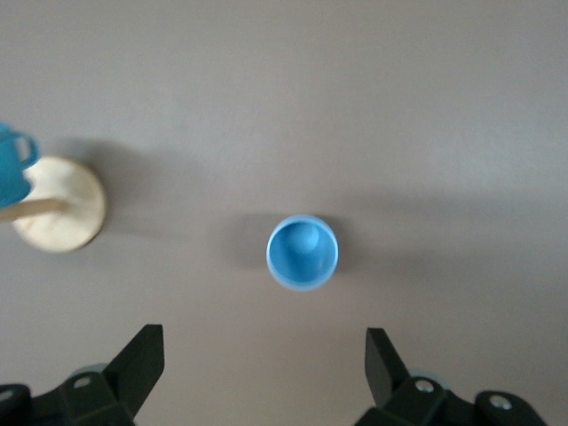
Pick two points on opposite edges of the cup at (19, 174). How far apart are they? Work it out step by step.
Physical span ≈ 7.0 cm
Endpoints: (19, 133), (19, 201)
Span in the image = 201 − 133 = 68 px
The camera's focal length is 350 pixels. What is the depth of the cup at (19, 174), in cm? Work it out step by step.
Distance = focal length × physical span ÷ span in the image = 350 × 7.0 ÷ 68 = 36.0 cm
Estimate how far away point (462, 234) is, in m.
0.471
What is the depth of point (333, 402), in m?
0.511
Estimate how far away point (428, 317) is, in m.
0.488
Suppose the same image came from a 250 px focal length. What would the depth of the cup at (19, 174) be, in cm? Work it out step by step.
Distance = focal length × physical span ÷ span in the image = 250 × 7.0 ÷ 68 = 25.7 cm
